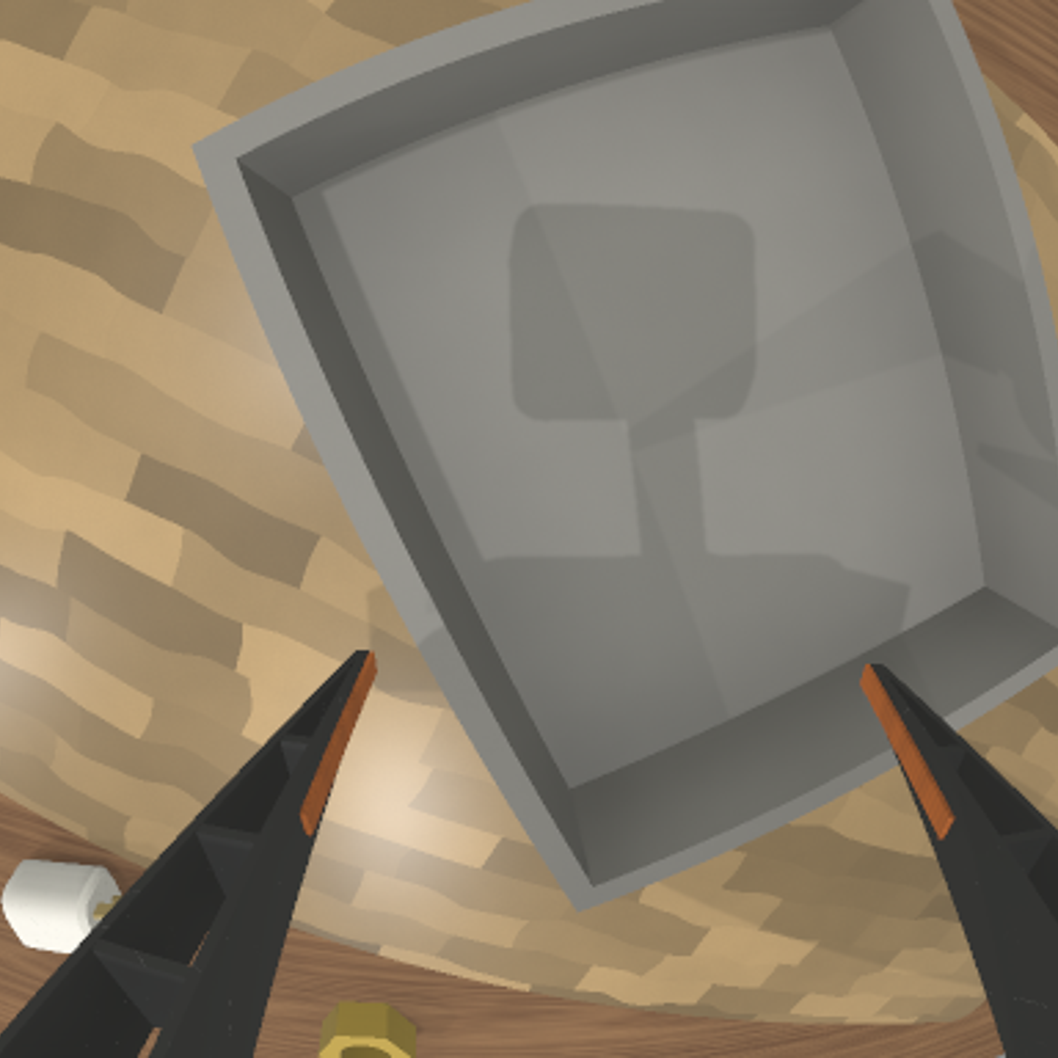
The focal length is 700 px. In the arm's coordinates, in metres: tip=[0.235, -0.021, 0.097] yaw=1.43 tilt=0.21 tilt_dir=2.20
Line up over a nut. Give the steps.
Nut: at (370, 1031)
Where the gripper would land: (575, 562)
Gap right in the image ≈ -0.070 m
Gap up in the image ≈ -0.177 m
Image right, in the arm's axes = (cos(yaw), sin(yaw)) = (cos(1.43), sin(1.43)) = (0.140, 0.990)
Image up, in the arm's axes = (-sin(yaw), cos(yaw)) = (-0.990, 0.140)
Move = gap right × image right + gap up × image up = -0.070 × (0.140, 0.990) + (-0.177) × (-0.990, 0.140) = (0.165, -0.094) m
Goal = tip + move = (0.235, -0.021) + (0.165, -0.094) = (0.400, -0.115) m
Length of the move = √(0.165² + (-0.094)²) = 0.190 m
Lined up before the move (within 0.02 m)? 0.190 ≥ 0.02, so no
